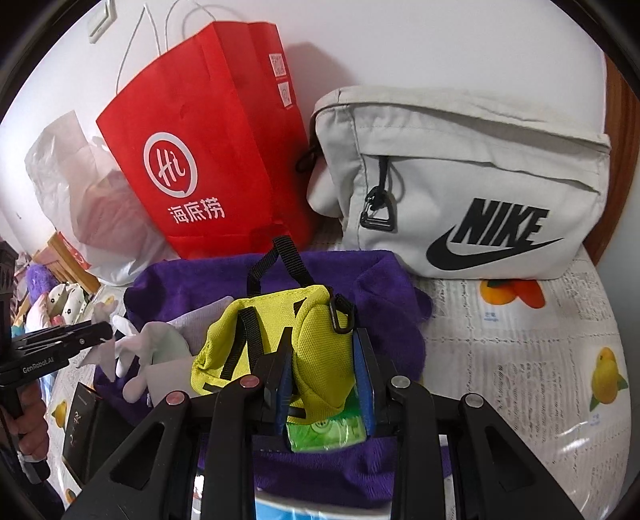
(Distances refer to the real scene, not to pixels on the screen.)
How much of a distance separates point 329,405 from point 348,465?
0.268 ft

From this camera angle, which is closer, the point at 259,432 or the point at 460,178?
the point at 259,432

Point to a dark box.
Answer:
(84, 423)

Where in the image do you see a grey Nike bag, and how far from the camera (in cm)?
[460, 183], 16.1 cm

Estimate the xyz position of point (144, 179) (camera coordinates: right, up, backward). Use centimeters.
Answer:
(-22.7, 11.6, -23.1)

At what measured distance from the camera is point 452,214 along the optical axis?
0.572ft

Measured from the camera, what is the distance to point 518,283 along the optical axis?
0.676 feet

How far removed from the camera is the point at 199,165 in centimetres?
20.5

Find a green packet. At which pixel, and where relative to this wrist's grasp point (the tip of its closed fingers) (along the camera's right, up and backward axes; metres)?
(324, 431), offset (-0.002, -0.071, -0.012)

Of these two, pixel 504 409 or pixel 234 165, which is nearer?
pixel 504 409

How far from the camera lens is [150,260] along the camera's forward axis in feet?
1.08

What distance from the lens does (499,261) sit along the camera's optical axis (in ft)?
0.61

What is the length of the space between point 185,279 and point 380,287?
0.812 feet

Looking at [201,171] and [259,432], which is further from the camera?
[201,171]

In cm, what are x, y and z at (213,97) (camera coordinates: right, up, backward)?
(-9.3, 14.6, -15.2)

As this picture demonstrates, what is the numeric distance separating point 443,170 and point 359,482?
0.23m

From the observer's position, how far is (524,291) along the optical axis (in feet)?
0.65

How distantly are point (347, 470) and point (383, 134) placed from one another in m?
0.24

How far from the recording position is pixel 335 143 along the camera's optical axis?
192 mm

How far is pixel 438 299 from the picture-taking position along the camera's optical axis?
0.22m

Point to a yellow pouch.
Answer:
[323,353]
